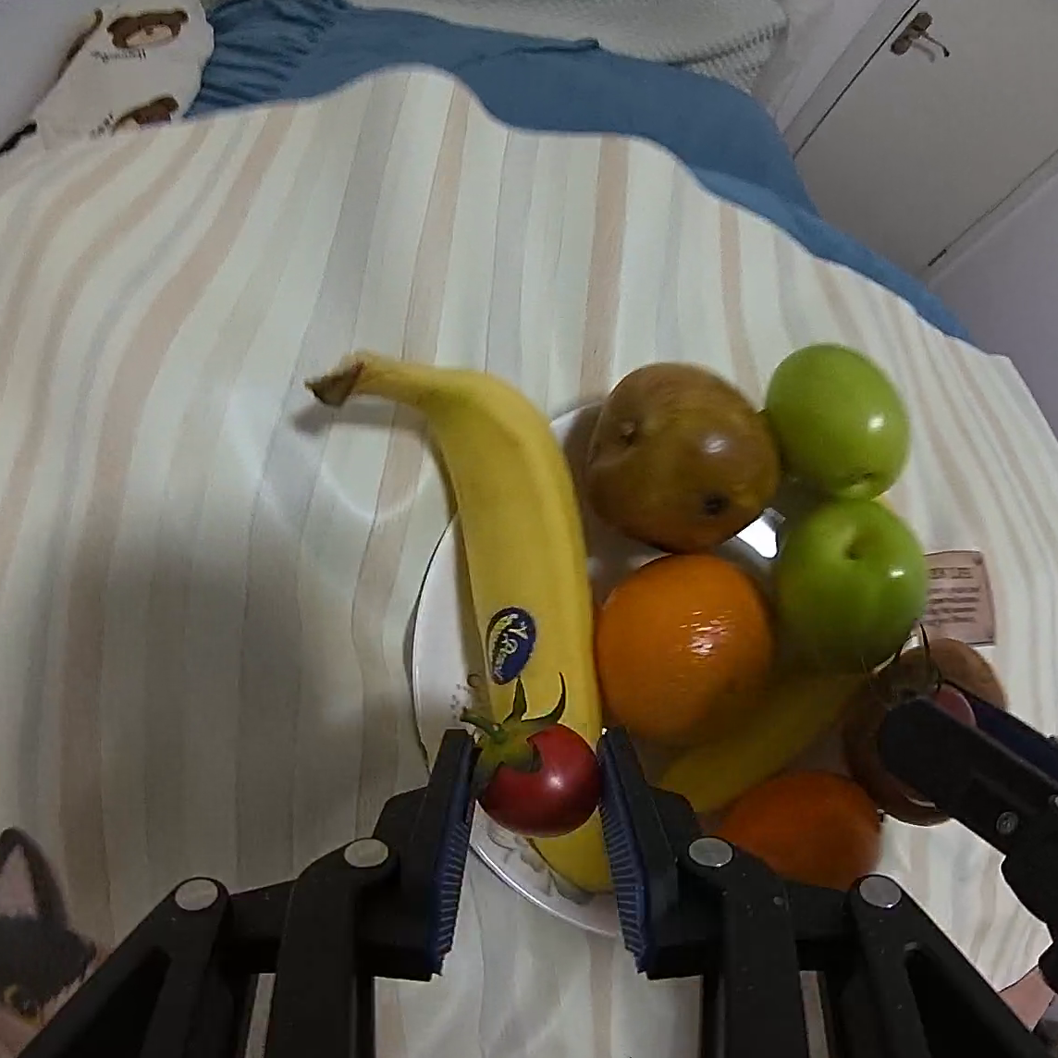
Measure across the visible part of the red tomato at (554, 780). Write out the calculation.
Real size ≈ 2.5 cm
Edge pixels: (508, 828), (588, 745)
Apparent size = √((588 - 508)² + (828 - 745)²) = 115 px
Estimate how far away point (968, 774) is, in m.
0.087
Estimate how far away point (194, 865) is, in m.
0.132
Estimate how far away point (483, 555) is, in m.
0.166
